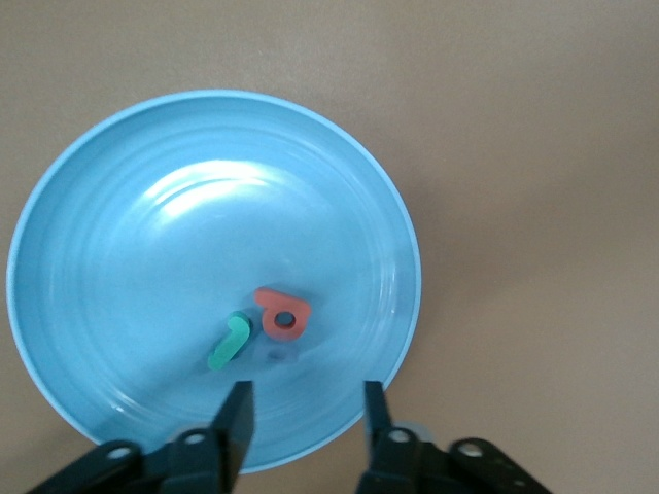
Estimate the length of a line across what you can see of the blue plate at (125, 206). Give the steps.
True span ~ 19.7 cm
Opposite edges: (14, 235), (417, 317)
Apparent span = sqrt((417 - 14)**2 + (317 - 235)**2) = 411 px
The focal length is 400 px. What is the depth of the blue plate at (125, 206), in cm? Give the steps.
Depth = focal length * true span / apparent span = 400 * 19.7 / 411 = 19.2 cm
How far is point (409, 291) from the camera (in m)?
0.225
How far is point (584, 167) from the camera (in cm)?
25.9
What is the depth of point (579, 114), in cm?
25.2
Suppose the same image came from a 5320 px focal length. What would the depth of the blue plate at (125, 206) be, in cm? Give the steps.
Depth = focal length * true span / apparent span = 5320 * 19.7 / 411 = 255.0 cm
